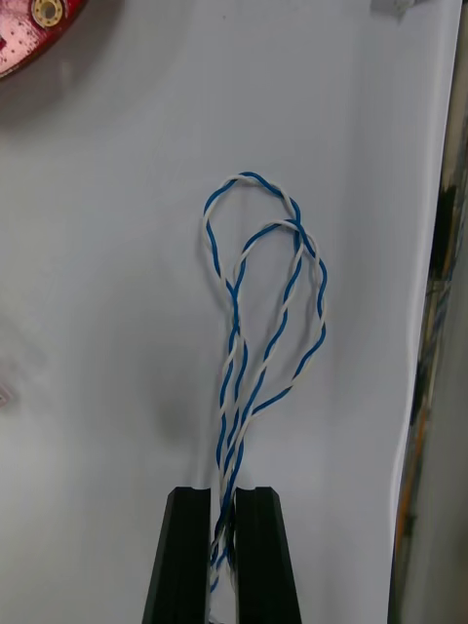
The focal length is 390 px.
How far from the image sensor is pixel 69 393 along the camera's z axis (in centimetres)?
11.5

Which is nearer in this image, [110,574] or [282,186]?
[282,186]

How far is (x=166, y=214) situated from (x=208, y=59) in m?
0.039

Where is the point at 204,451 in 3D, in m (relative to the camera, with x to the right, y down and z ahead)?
(-0.007, 0.044, 0.120)

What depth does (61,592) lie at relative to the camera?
0.436 ft

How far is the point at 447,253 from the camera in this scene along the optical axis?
0.104 meters

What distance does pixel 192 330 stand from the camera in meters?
0.110

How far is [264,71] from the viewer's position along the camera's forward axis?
0.095m

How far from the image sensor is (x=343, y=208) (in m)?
0.102

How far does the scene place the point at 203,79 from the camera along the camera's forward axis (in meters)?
0.095

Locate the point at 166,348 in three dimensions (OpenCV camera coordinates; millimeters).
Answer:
(-17, 11, 112)

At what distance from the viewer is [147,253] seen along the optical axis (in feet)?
0.345

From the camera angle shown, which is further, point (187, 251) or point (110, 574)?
point (110, 574)

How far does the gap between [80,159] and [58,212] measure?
0.59 inches

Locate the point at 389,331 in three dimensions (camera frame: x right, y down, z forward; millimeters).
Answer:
(47, 6, 111)

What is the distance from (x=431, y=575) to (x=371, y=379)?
0.064m

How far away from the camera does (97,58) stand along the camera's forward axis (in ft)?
0.307

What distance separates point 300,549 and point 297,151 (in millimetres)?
125

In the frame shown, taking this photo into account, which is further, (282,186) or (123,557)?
(123,557)

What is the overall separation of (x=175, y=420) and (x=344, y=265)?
68 millimetres

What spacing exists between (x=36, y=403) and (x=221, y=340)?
6.0 centimetres
